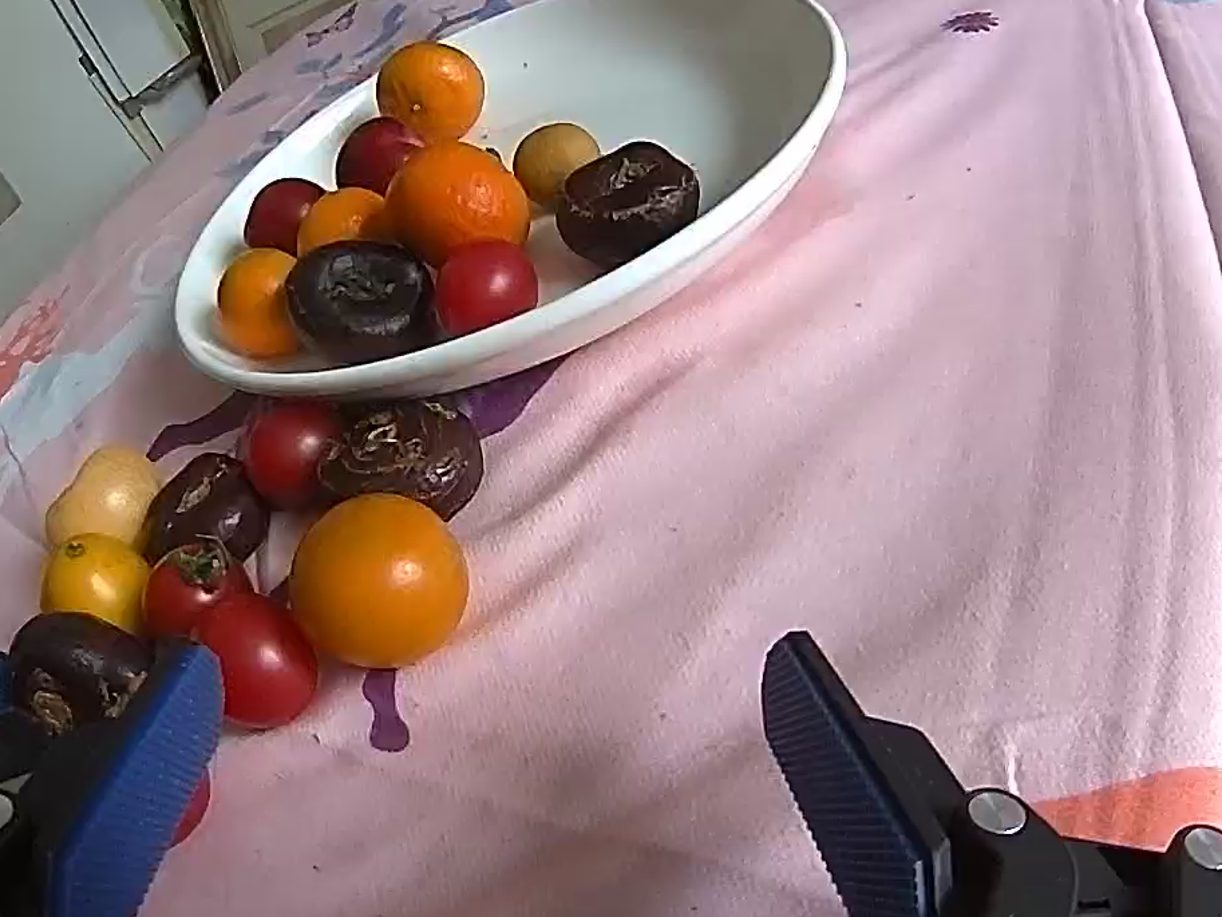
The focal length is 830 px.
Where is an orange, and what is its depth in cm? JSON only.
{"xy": [382, 569], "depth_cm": 15.9}
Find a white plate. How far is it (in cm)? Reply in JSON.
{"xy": [724, 68], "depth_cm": 28.9}
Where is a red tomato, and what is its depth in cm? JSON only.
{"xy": [271, 665], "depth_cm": 17.0}
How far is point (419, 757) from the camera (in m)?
0.159
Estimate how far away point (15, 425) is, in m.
0.365
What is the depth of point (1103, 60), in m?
0.218
